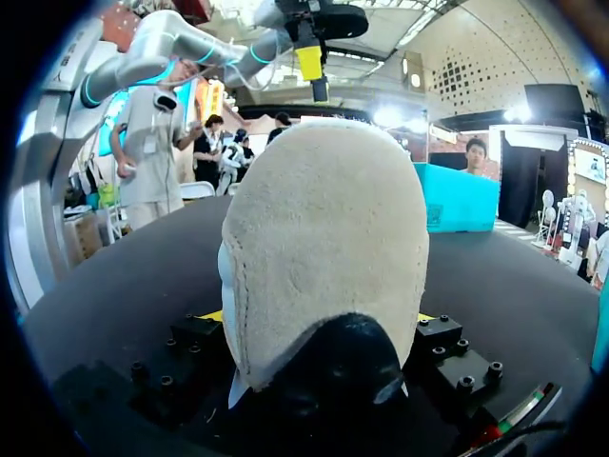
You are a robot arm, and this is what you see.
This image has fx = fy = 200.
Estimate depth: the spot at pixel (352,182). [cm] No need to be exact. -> Close to 5 cm.
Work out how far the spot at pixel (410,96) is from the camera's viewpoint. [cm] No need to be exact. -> I'd say 479 cm.
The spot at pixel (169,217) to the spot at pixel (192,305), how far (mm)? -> I'd say 452 mm.
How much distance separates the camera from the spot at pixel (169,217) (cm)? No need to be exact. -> Around 46 cm.
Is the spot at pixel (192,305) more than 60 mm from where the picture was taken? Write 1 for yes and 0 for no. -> 1
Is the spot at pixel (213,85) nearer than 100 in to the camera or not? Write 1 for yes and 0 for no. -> 0
